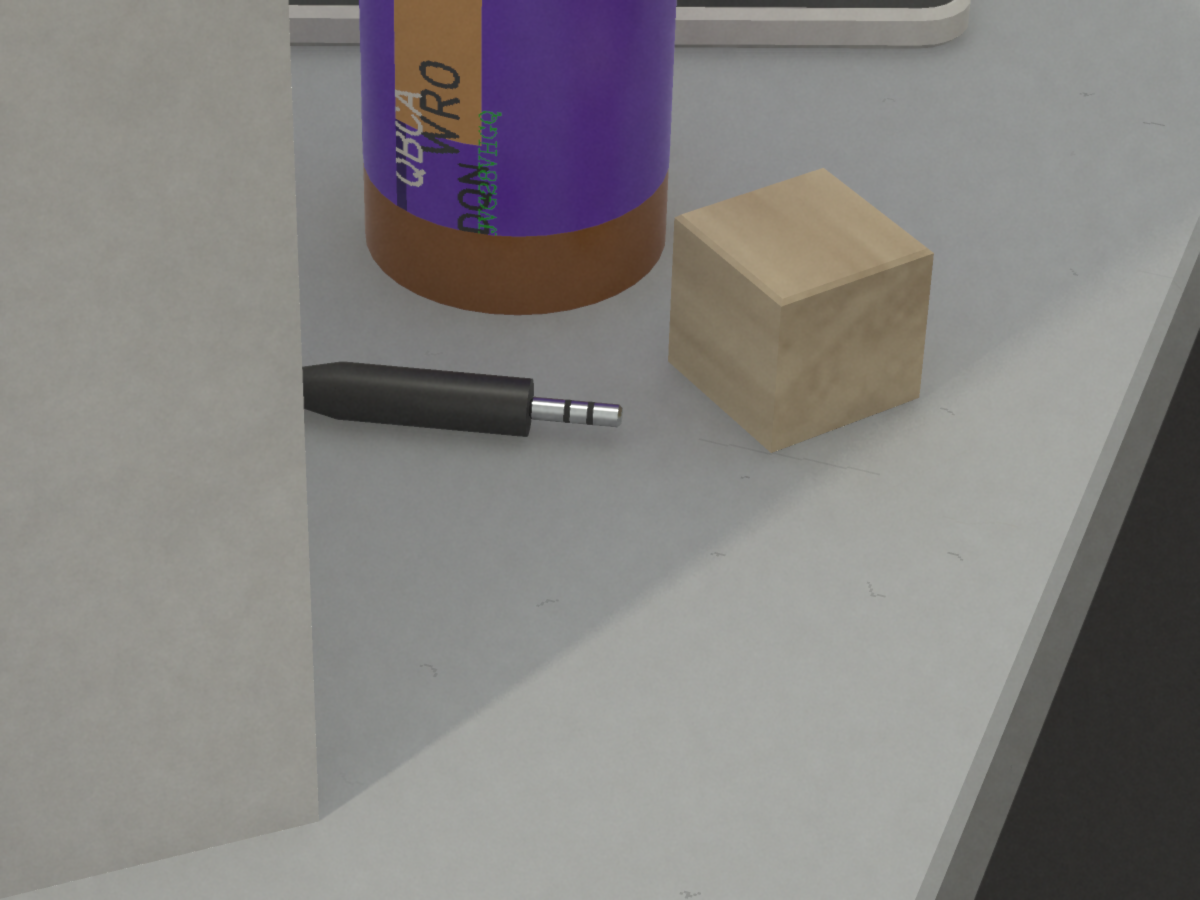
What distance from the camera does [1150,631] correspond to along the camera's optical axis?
1.48m

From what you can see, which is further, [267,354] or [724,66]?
[724,66]

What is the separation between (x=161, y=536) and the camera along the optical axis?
0.39 metres

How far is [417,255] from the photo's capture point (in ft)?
1.70

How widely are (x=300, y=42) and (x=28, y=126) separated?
0.785 ft

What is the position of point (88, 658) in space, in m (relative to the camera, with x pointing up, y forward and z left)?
(-0.025, 0.394, 0.062)

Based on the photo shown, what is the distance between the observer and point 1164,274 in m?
0.53

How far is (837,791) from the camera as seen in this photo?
0.43 m

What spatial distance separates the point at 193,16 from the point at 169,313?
0.124 ft

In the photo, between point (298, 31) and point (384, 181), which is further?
point (298, 31)

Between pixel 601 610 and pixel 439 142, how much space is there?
86mm

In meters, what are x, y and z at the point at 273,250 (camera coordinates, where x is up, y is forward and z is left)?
(0.023, 0.370, 0.037)

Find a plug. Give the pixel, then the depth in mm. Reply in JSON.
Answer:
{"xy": [441, 399], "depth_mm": 488}

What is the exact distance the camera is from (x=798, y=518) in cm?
47.9

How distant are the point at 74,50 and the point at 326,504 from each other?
0.14 meters

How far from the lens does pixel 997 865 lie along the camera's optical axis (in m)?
1.35

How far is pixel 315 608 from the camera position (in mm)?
459

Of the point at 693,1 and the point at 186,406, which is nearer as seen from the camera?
the point at 186,406
